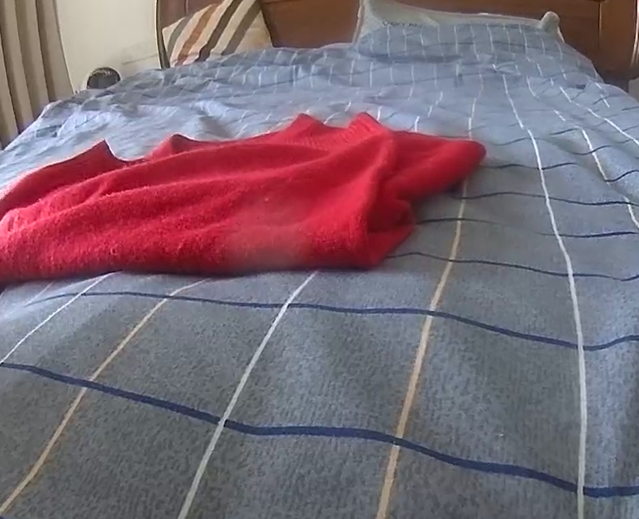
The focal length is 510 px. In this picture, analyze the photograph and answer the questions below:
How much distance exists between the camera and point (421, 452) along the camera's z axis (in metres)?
0.105

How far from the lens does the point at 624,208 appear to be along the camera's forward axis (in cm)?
25.2

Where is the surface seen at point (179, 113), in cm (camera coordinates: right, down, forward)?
(-25.2, -27.1, 87.3)

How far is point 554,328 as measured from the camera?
0.143 meters

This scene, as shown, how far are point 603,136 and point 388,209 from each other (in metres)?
0.270

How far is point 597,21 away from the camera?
1.440 metres

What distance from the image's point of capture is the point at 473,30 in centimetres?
137.9

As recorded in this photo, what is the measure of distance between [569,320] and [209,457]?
0.114 meters

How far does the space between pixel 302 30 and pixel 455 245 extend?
5.808 ft

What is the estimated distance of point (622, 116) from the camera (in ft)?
1.577

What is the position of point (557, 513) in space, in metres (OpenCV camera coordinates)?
(0.048, 0.050, 0.085)

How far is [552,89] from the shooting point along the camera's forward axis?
80.9 centimetres

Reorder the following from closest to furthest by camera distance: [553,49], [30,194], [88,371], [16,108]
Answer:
[88,371] < [30,194] < [553,49] < [16,108]

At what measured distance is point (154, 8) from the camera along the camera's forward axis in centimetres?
201.3

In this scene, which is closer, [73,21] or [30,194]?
[30,194]

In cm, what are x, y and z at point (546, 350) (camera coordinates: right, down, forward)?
(6.5, 2.4, 13.3)

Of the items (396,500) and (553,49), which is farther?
(553,49)

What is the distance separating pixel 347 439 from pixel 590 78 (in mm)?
1094

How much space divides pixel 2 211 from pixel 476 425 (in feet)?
1.196

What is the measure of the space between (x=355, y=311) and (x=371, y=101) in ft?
1.821

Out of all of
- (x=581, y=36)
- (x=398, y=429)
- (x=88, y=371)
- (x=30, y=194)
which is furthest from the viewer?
(x=581, y=36)

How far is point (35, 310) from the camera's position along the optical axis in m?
0.198

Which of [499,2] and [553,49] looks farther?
[499,2]
